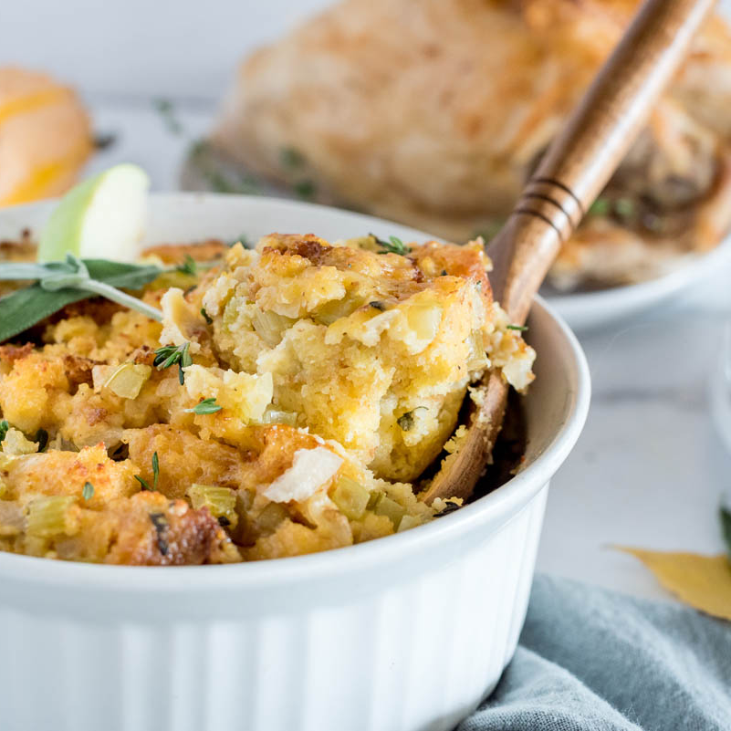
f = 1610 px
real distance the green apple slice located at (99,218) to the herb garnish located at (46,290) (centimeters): 3.3
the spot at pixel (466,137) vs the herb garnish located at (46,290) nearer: herb garnish located at (46,290)
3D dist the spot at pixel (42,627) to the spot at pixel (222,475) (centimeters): 5.0
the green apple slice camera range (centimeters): 41.5
